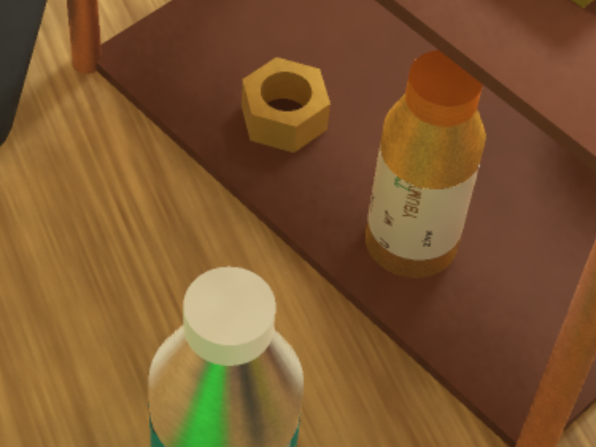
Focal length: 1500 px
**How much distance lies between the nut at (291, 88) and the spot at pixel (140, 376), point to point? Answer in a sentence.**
Going straight from the nut at (291, 88) to the spot at pixel (140, 376) covers 16.9 cm.

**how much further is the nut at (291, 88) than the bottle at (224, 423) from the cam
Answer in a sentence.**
Measured from the camera, the nut at (291, 88) sits behind the bottle at (224, 423) by 23.1 cm.

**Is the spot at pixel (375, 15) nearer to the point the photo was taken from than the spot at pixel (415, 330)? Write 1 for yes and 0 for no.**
0

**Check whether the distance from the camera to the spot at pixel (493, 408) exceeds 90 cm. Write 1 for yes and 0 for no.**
0

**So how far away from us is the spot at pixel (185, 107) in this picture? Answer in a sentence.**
The depth at the spot at pixel (185, 107) is 73.8 cm.

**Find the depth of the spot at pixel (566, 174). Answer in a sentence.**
The distance from the camera to the spot at pixel (566, 174) is 72.8 cm.

